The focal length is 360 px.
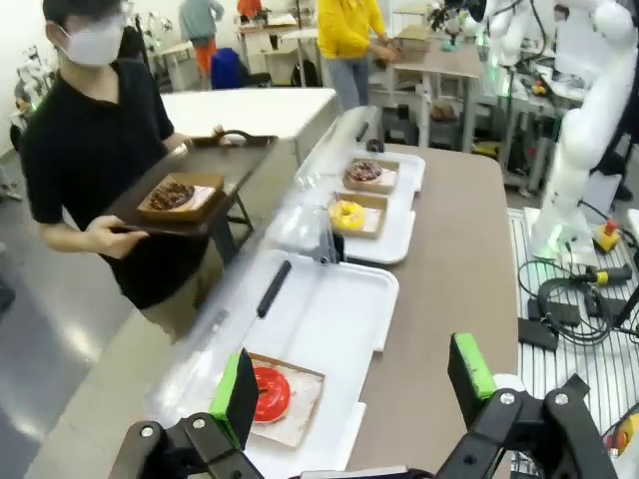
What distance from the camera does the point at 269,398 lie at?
50.9 centimetres

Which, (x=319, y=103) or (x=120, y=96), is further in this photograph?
(x=319, y=103)

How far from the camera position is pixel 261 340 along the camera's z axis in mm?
621

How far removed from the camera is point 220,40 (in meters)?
3.898

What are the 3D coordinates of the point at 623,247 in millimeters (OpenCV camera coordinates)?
(993, 2, 851)

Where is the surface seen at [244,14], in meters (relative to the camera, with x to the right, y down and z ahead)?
(-0.795, -2.708, 3.562)

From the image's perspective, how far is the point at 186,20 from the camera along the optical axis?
3.365m

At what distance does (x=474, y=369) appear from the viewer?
101 mm

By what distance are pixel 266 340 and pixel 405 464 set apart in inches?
12.43

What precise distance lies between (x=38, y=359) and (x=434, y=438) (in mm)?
1957

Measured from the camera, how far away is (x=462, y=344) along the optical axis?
0.115 m

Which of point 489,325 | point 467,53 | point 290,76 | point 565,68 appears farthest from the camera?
point 290,76

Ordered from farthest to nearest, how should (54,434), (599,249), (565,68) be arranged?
1. (565,68)
2. (54,434)
3. (599,249)

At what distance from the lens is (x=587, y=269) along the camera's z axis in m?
0.792

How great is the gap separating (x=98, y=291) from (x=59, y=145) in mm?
1581

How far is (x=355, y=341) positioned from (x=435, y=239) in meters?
0.352

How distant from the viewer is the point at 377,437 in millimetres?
495

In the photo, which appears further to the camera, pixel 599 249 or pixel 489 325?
pixel 599 249

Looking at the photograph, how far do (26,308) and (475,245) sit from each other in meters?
2.399

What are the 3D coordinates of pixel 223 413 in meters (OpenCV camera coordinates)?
(-0.027, 0.050, 0.099)

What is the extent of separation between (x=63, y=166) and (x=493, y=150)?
266.6 centimetres

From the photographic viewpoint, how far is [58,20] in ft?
1.402
